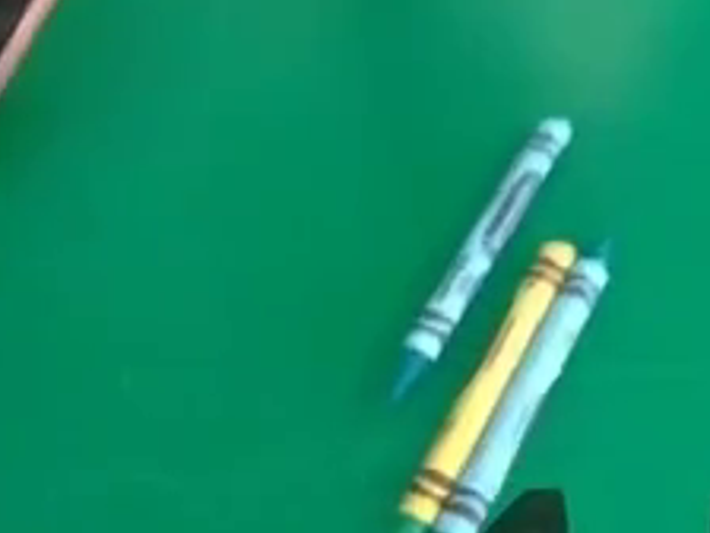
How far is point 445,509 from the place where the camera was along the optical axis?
0.209 m

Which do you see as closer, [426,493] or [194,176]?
[426,493]

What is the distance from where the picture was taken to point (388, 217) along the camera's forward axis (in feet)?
0.849

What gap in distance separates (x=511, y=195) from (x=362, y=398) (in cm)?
6.6

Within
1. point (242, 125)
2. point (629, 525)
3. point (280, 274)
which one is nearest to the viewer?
point (629, 525)

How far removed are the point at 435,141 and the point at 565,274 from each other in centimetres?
5.4

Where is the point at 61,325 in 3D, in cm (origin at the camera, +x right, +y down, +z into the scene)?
(-6.4, 1.4, 24.7)

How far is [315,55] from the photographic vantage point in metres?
0.291

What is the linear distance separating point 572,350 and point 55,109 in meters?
0.146

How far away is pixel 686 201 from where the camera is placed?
10.08 inches

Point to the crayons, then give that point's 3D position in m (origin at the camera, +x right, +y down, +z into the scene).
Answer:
[492, 360], at (0.031, 0.021, 0.227)

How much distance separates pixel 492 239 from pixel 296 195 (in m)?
0.050

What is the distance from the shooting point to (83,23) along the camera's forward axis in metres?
0.302

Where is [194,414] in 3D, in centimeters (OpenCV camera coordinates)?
(-3.4, 3.2, 23.1)

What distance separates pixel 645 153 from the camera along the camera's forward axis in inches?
10.45

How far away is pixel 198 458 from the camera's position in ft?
0.739

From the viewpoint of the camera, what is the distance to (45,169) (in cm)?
27.3
